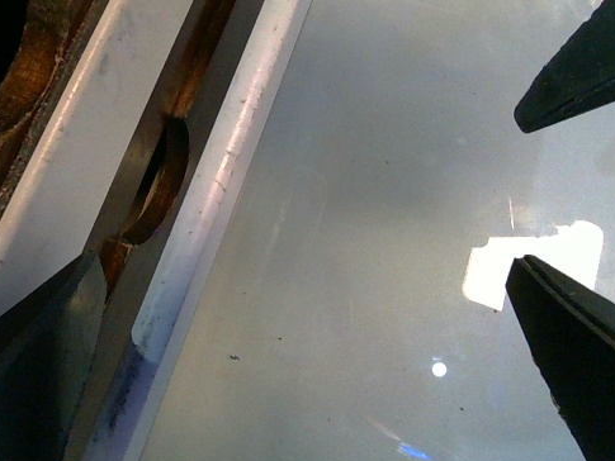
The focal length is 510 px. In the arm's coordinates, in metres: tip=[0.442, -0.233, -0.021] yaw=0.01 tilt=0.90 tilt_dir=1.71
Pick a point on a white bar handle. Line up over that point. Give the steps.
White bar handle: at (230, 136)
Spot straight below the gripper: (322, 322)
Error right in the picture ≈ -0.014 m
Error up in the picture ≈ 0.023 m
Picture right, in the arm's axes = (cos(yaw), sin(yaw)) = (cos(0.01), sin(0.01)) = (1.000, 0.010)
Picture up, in the arm's axes = (-sin(yaw), cos(yaw)) = (-0.010, 1.000)
Move = error right × picture right + error up × picture up = -0.014 × (1.000, 0.010) + 0.023 × (-0.010, 1.000) = (-0.014, 0.023) m
Target = tip + move = (0.442, -0.233) + (-0.014, 0.023) = (0.428, -0.210) m
Length of the move = √((-0.014)² + 0.023²) = 0.027 m
Lined up already (within 0.02 m)? 0.027 ≥ 0.02, so no
